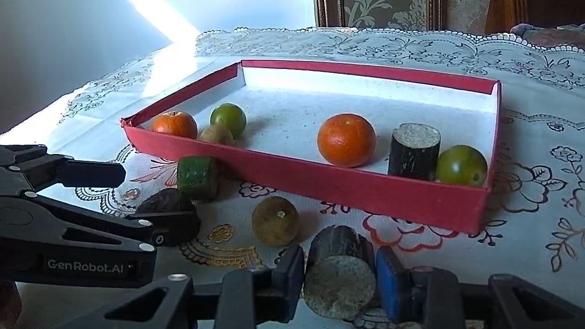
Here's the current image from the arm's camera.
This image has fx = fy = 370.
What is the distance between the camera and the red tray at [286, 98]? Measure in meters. roughly 0.408 m
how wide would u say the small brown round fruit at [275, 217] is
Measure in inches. roughly 1.1 in
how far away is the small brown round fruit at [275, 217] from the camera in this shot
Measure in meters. roughly 0.204 m
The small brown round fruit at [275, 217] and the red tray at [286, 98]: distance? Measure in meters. roughly 0.230 m
